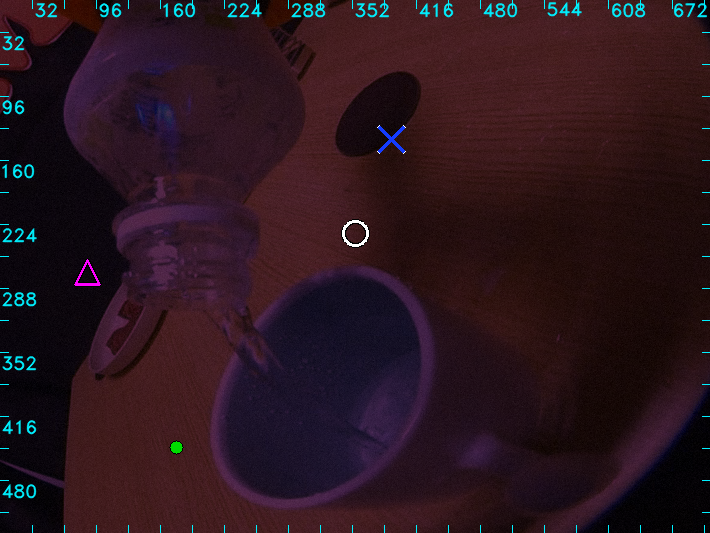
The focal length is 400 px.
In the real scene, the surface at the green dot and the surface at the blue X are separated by 35.7 centimeters, point to point.
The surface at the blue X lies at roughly 32.6 centimeters from the camera.
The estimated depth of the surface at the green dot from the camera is 29.8 centimeters.
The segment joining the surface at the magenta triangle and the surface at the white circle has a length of 55.9 centimeters.
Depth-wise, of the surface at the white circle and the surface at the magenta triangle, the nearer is the surface at the white circle.
